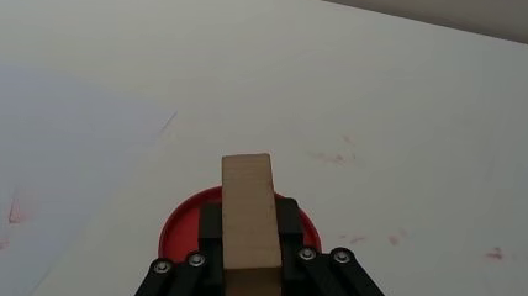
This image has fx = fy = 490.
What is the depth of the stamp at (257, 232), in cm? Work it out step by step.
Actual size ≈ 1.8 cm
Opposite edges: (222, 234), (279, 231)
Apparent size = √((279 − 222)² + (234 − 231)²) = 57 px
Distance from the camera = focal length × actual size / apparent size = 490 × 1.8 / 57 = 15.5 cm
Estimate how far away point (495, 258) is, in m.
0.223
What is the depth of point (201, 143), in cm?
26.4
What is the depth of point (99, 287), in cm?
20.3
